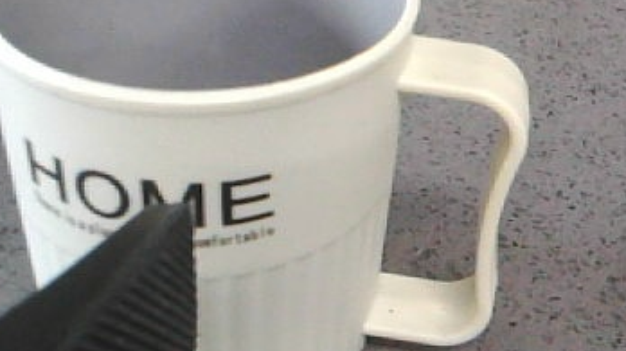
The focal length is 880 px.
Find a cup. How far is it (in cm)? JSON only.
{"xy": [209, 53], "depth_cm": 22.4}
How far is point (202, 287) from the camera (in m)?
0.165
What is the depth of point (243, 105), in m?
0.144
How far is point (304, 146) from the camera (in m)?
0.155
